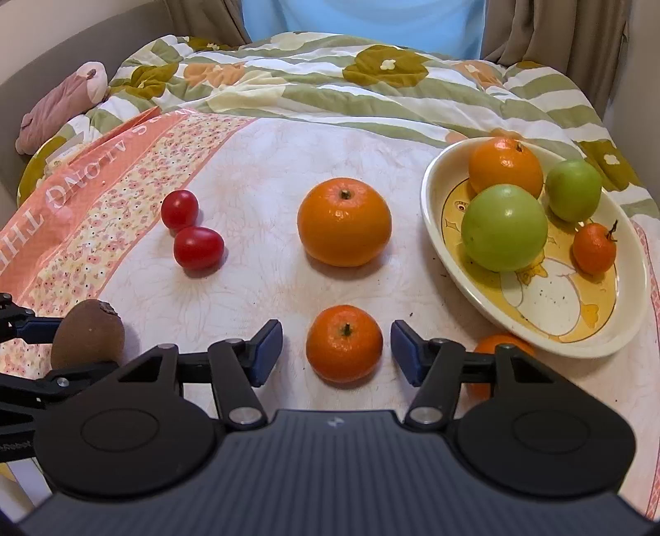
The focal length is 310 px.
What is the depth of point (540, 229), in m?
0.147
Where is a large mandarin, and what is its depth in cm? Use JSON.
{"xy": [344, 221], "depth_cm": 17.1}
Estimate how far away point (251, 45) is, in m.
1.110
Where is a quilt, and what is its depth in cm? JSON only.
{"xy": [330, 82], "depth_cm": 76.5}
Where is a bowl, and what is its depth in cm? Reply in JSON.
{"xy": [454, 264], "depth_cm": 15.4}
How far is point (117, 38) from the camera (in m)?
0.812
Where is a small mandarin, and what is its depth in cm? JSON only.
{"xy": [344, 344], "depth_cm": 13.7}
